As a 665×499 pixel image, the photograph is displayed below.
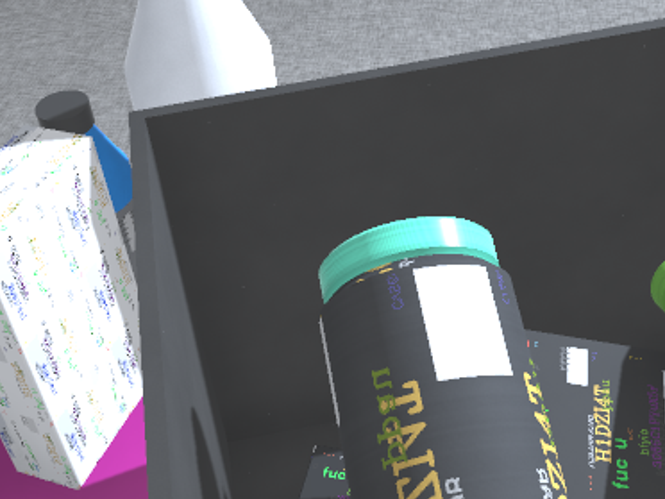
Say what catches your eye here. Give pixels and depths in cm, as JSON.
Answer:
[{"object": "box", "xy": [40, 301], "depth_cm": 50.2}, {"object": "jar", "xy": [444, 433], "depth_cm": 33.6}]

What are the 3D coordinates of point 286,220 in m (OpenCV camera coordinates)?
(-0.021, -0.013, 0.485)

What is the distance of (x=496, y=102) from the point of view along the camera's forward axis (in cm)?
46.3

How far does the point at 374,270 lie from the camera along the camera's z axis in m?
0.368

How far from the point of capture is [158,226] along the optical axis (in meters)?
0.405

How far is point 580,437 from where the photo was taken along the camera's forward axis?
0.432 meters

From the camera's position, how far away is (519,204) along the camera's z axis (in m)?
0.503

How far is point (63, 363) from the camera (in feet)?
1.740

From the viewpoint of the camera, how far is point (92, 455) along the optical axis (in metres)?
0.573

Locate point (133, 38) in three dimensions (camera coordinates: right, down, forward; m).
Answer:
(-0.098, -0.104, 0.518)

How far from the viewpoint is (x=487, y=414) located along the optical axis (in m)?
0.340
